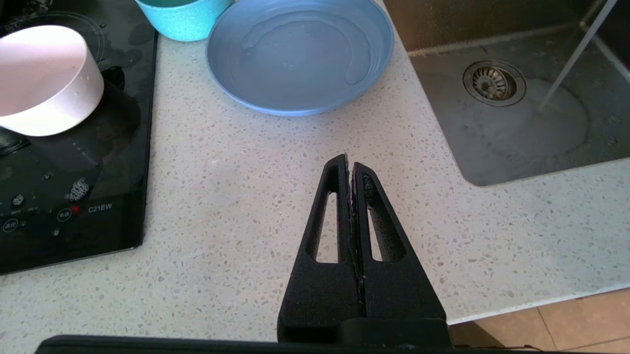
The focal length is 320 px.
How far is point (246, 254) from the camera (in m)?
0.27
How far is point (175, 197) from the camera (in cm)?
29.7
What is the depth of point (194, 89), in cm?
36.2
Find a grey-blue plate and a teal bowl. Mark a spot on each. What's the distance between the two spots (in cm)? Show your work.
Grey-blue plate: at (298, 53), depth ≈ 38.5 cm
Teal bowl: at (182, 18), depth ≈ 37.1 cm
Gap across the image ≈ 14.0 cm
Depth gap = 38.5 - 37.1 = 1.4 cm
Straight-line distance = sqrt(gap across the image^2 + depth gap^2) = sqrt(14.0^2 + 1.4^2) = 14.1 cm
